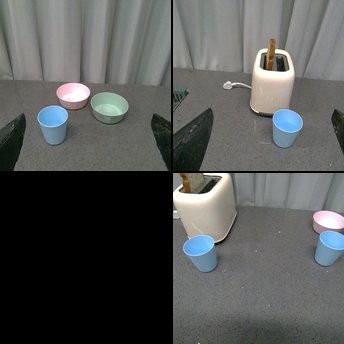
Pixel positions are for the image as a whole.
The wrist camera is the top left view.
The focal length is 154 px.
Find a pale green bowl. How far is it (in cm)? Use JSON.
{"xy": [109, 106], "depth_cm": 54.3}
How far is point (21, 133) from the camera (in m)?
0.09
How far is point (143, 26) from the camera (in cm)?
59.6
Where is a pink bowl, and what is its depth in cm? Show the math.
Position in the image: (73, 95)
Endpoints: (57, 96), (89, 96)
Size in pixels = 89 - 57 = 32 px
Physical size: about 11.6 cm
Depth = focal length * physical size / size in pixels = 154 * 11.6 / 32 = 55.8 cm
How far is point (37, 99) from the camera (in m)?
0.59
